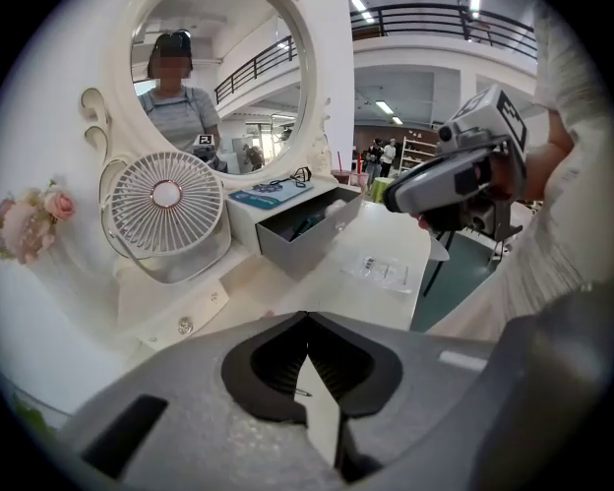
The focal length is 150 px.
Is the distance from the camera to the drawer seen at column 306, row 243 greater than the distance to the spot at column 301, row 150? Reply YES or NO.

NO

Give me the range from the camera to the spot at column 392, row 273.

312mm.

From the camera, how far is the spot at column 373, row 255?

Maybe 364mm.

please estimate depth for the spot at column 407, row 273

It's 307mm away.

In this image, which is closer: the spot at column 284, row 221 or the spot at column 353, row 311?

Looks like the spot at column 353, row 311.

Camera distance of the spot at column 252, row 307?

Its depth is about 261mm.

